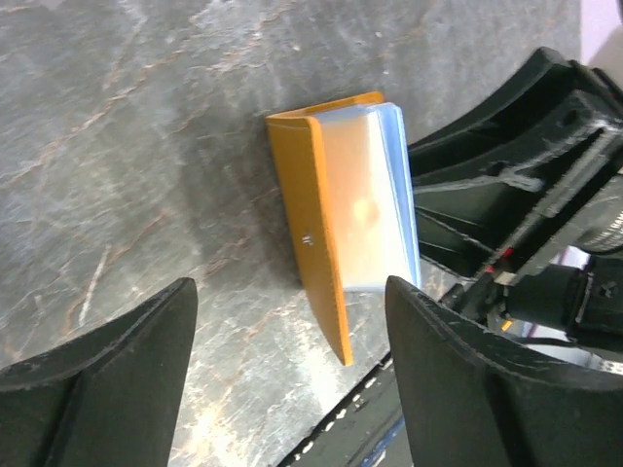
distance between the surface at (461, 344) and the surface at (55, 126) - 15.5 centimeters
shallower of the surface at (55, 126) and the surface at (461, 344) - the surface at (461, 344)
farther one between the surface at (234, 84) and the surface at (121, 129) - the surface at (234, 84)
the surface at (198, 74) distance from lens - 18.9 centimeters
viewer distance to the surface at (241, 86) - 20.5 centimeters
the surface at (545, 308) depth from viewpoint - 39.0 centimeters
